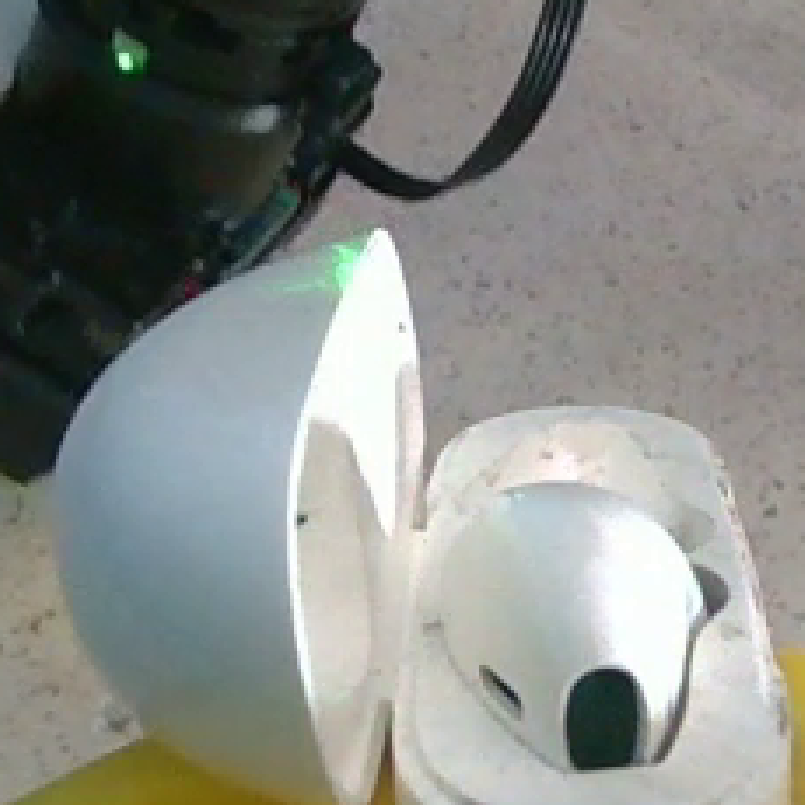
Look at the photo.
[request] Which image half, right or left, should the arm drop a lid in so it is on the other side from the earbud @ (572,603)?
[reply] Left.
[request] Would shifting the earbud @ (572,603) a little to the right in the picture bring it closer to the lid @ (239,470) there?
[reply] No.
